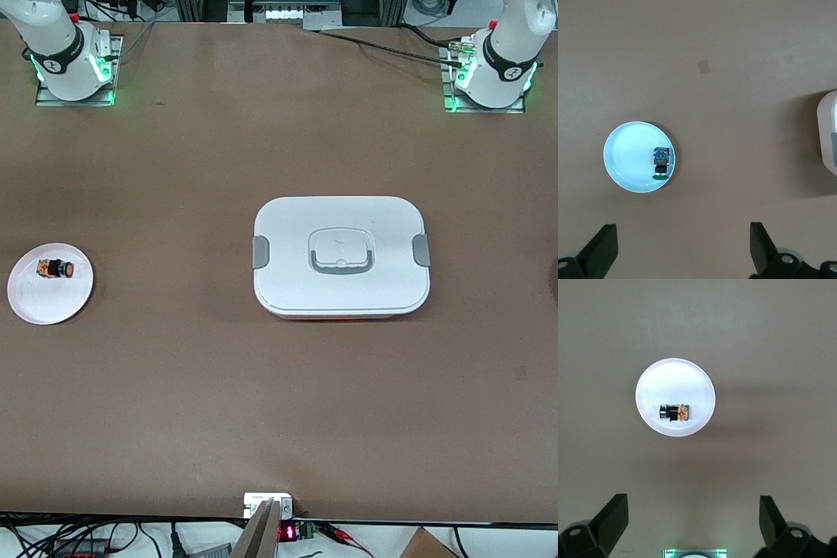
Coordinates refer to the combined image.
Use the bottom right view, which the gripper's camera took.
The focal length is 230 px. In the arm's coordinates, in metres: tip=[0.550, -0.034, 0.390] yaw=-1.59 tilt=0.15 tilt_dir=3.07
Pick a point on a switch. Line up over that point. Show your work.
Switch: pixel (675, 412)
Where the gripper would land: (705, 402)
Error right in the image ≈ -0.070 m
Error up in the image ≈ -0.020 m
Image right, in the arm's axes = (cos(yaw), sin(yaw)) = (cos(-1.59), sin(-1.59)) = (-0.019, -1.000)
Image up, in the arm's axes = (-sin(yaw), cos(yaw)) = (1.000, -0.019)
Move = error right × image right + error up × image up = -0.070 × (-0.019, -1.000) + (-0.020) × (1.000, -0.019) = (-0.019, 0.070) m
Goal = tip + move = (0.550, -0.034) + (-0.019, 0.070) = (0.531, 0.036) m
Length of the move = √((-0.019)² + 0.070²) = 0.073 m
Lined up before the move (within 0.02 m)? 0.073 ≥ 0.02, so no
